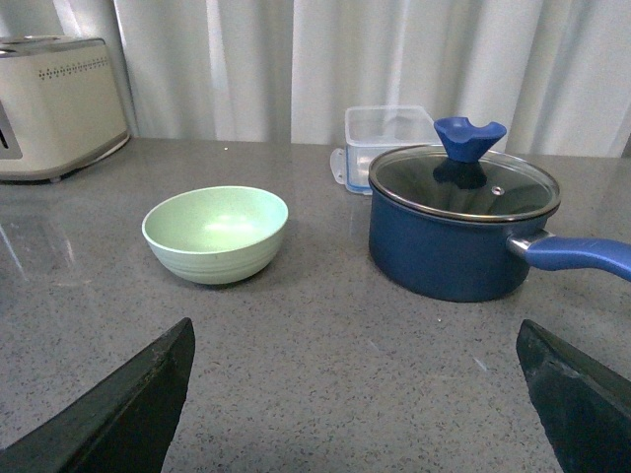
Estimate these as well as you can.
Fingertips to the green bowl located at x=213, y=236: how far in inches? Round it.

~13 in

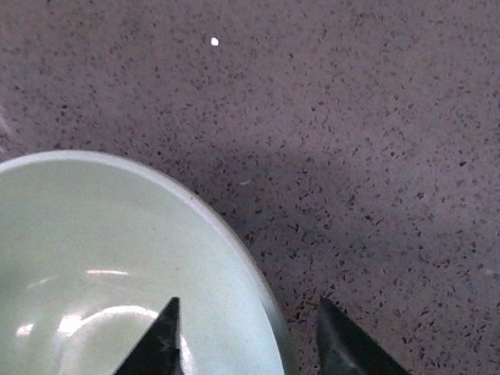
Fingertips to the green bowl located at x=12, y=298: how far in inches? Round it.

~4 in

